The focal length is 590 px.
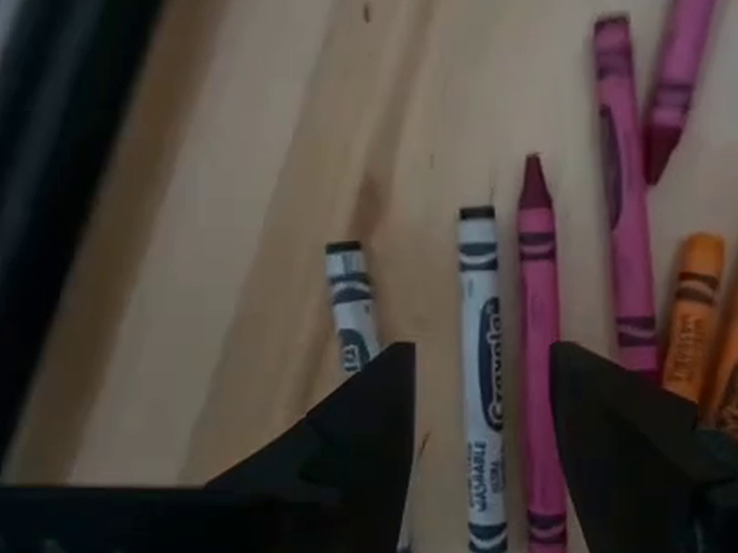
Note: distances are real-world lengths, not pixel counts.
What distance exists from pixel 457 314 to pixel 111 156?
0.091 meters

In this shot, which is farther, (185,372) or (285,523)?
(185,372)

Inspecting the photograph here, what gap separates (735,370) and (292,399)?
0.097 m

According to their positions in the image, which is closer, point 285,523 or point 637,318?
point 285,523

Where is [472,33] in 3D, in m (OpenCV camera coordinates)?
(0.025, -0.057, 0.136)

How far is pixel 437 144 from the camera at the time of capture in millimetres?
135

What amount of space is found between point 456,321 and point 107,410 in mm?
83

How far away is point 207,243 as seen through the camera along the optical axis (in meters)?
0.143

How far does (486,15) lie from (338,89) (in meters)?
0.039

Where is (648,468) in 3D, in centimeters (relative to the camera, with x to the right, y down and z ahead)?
(3.3, 2.3, 6.6)

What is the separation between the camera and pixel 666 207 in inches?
4.96

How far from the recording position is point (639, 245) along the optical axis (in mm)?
121

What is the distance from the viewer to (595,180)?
128mm

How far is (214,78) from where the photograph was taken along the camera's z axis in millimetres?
146

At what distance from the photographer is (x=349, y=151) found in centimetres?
13.9

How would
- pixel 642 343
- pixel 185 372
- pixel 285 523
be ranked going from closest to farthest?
pixel 285 523
pixel 642 343
pixel 185 372

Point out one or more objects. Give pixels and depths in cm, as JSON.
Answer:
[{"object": "white crayon", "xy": [481, 412], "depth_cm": 12.5}]

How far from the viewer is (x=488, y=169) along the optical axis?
133mm
